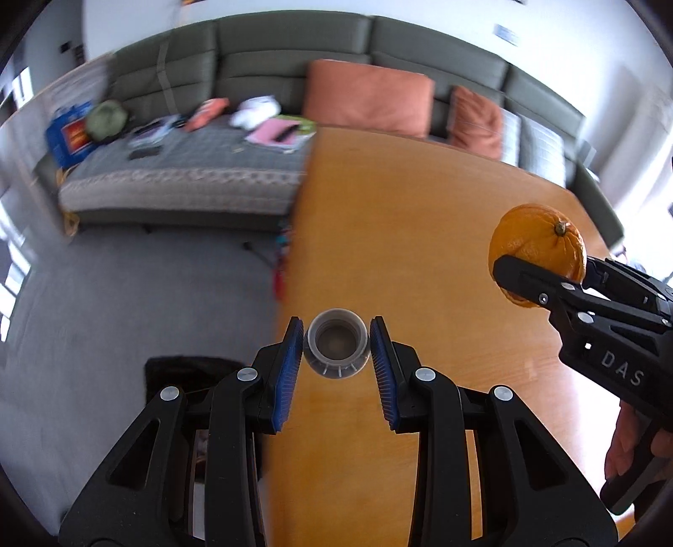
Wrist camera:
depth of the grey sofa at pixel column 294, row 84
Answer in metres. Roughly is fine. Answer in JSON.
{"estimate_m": 0.95}
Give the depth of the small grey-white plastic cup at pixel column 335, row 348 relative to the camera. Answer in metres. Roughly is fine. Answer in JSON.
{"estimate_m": 0.12}
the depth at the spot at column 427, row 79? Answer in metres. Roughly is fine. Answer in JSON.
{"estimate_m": 0.89}
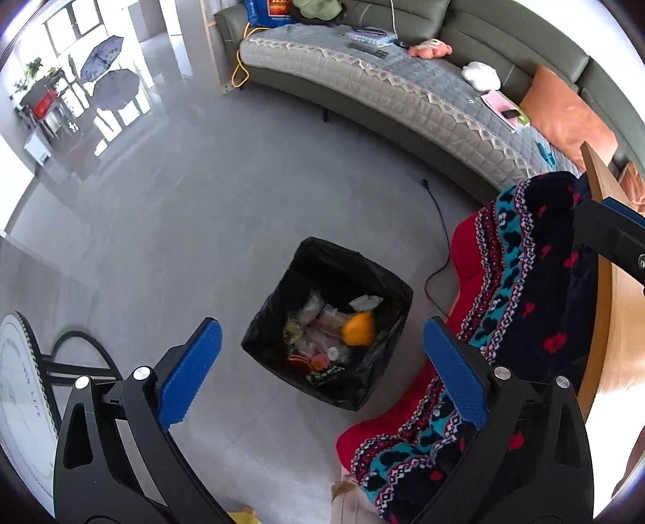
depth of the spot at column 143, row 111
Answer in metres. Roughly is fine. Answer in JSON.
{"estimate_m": 1.27}
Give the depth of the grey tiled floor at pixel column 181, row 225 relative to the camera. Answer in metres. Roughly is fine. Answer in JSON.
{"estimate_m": 0.88}
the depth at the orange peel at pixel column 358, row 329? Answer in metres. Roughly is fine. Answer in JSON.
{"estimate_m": 0.69}
